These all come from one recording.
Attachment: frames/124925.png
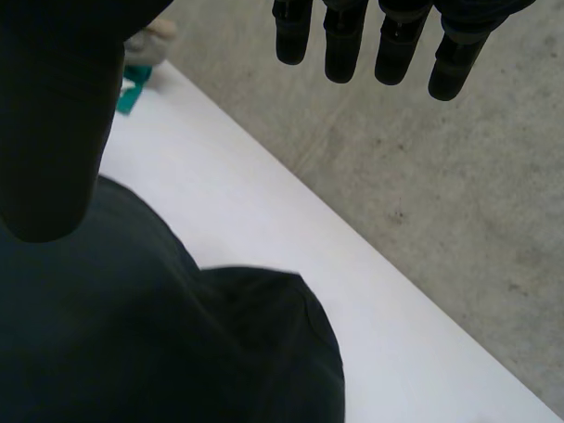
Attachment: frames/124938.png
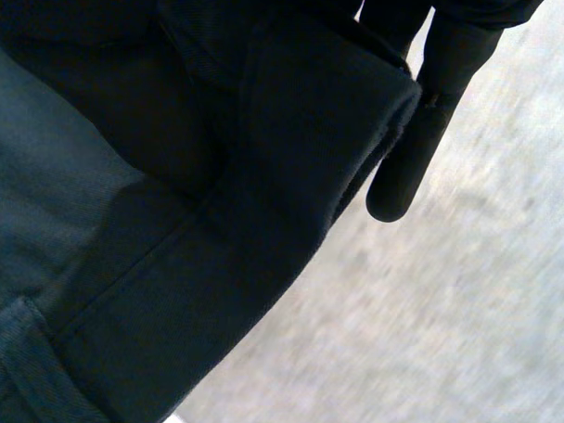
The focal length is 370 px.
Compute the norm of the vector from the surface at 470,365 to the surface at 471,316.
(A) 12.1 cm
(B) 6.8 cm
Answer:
B
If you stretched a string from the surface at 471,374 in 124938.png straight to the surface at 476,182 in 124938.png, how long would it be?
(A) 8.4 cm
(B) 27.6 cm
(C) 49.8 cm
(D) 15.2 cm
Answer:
B
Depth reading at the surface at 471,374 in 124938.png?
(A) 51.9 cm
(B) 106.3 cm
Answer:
A
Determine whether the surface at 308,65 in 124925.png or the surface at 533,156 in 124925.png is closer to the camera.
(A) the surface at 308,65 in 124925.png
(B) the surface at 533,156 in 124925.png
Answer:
B
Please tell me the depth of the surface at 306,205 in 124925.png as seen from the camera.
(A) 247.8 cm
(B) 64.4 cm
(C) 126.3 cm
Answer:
B
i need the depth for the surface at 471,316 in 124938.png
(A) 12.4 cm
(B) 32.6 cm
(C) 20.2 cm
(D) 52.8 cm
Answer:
D
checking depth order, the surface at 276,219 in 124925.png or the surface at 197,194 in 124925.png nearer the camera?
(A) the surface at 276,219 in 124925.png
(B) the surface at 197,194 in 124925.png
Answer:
B
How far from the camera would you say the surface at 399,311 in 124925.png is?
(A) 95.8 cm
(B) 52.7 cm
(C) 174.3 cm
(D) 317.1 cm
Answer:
B
